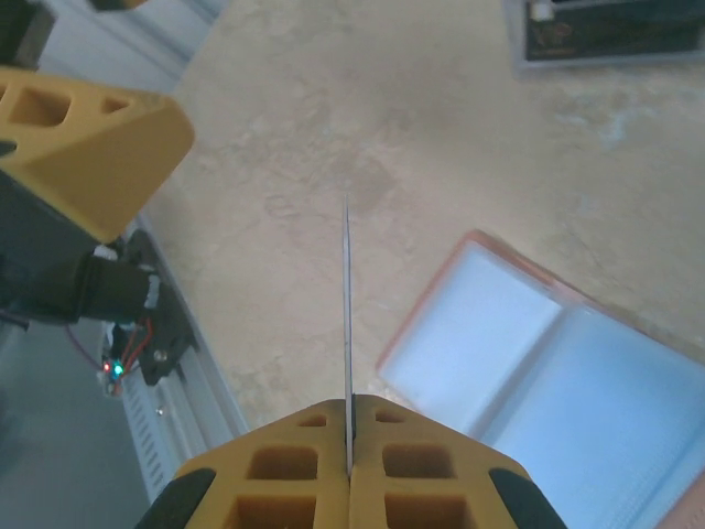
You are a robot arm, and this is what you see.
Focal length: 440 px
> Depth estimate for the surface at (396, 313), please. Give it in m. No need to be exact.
I'd say 0.28 m.
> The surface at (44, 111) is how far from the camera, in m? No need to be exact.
0.10 m, roughly.
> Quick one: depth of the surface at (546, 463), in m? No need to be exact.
Its depth is about 0.20 m.
